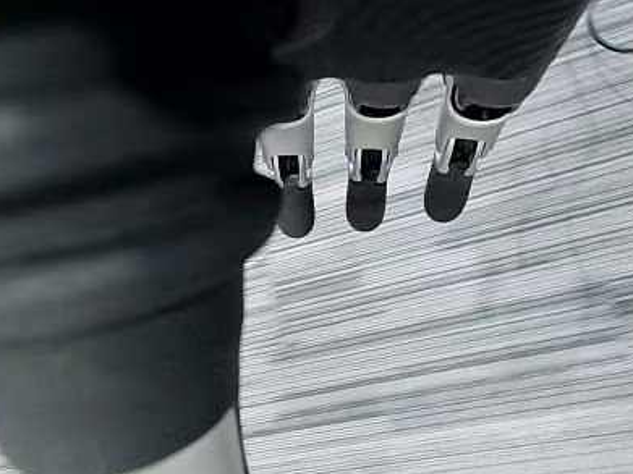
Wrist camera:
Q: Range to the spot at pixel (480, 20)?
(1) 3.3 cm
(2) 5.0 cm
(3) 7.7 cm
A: 3
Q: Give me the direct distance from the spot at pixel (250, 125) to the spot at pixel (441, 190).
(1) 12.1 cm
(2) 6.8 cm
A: 1
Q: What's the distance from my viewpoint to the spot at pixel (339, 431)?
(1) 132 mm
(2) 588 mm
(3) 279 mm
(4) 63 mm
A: 2
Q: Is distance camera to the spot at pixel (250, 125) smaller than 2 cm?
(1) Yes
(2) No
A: 2
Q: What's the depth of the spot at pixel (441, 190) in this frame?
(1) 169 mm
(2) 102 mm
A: 1
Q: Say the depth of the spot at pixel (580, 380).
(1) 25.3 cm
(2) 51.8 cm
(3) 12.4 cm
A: 2
